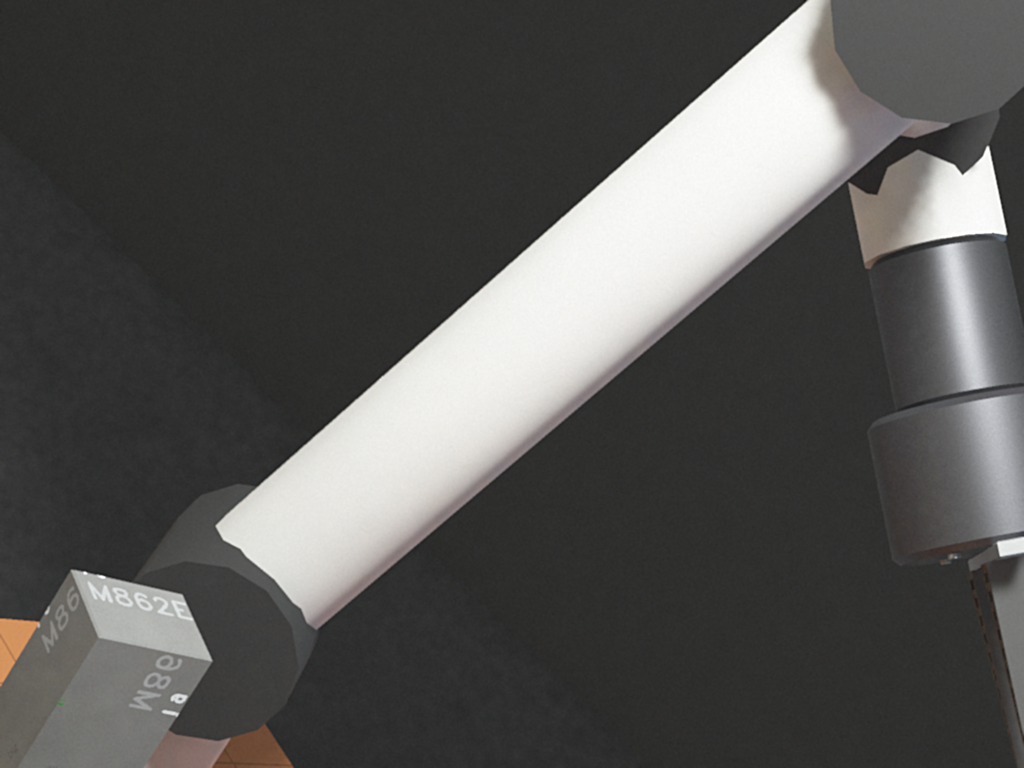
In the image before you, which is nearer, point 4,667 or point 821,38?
point 821,38

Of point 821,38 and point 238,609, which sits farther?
point 238,609

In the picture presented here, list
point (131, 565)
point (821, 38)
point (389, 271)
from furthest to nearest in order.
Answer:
point (389, 271) > point (131, 565) > point (821, 38)

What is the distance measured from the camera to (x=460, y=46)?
11.772ft

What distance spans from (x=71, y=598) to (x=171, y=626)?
3.6 centimetres

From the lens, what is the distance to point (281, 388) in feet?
12.380

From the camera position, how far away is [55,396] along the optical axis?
3.397 m

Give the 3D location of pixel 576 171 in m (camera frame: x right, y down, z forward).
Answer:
(0.091, -0.299, 3.494)

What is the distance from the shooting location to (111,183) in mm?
3936

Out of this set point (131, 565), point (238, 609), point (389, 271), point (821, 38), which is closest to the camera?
point (821, 38)

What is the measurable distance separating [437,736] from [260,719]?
2.272 m

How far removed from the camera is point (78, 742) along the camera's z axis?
86.7 centimetres

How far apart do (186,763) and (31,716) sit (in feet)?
0.438

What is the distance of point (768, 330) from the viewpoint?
10.979 feet

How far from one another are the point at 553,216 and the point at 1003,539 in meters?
2.597

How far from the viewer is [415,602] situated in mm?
3480

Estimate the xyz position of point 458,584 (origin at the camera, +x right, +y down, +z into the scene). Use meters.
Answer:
(-0.078, 0.291, 3.602)

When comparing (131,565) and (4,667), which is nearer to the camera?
(4,667)

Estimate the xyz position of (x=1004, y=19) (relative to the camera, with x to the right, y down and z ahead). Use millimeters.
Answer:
(164, -122, 830)

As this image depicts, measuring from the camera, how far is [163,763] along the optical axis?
983mm

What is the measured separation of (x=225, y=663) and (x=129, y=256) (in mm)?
3029

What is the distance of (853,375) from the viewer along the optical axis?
328.4 centimetres

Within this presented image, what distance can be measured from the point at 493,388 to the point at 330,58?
9.358ft
